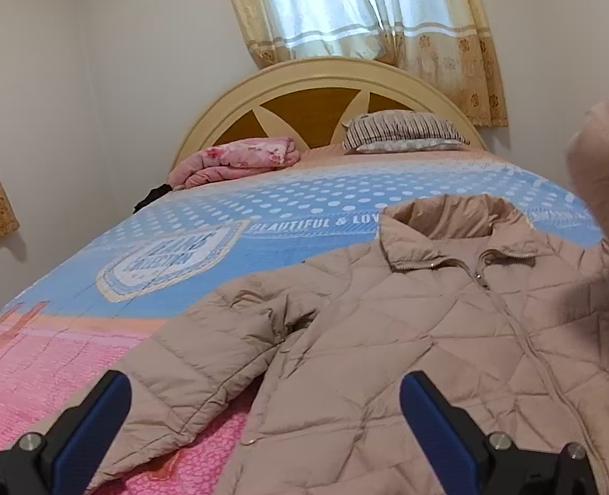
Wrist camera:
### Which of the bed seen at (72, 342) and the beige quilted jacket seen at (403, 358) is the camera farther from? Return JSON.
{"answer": "bed"}

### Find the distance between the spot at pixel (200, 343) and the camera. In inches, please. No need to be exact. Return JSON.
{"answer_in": 11}

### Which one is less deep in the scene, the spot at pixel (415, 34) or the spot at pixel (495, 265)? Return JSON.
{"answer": "spot at pixel (495, 265)"}

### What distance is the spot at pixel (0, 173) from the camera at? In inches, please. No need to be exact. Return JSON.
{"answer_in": 41}

